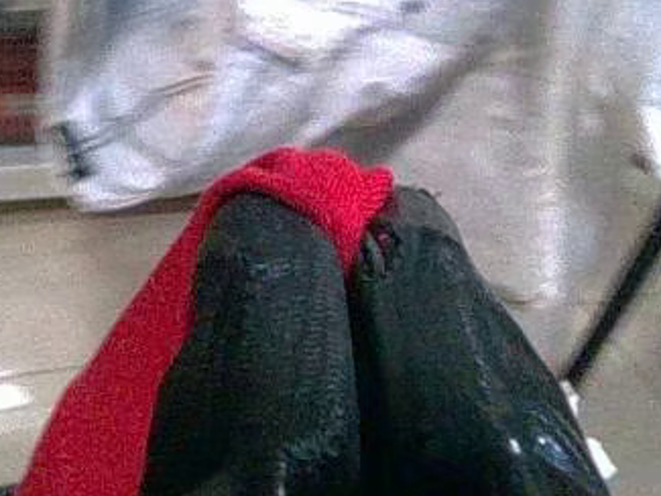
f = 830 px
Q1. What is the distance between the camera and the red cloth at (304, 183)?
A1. 8.2 centimetres

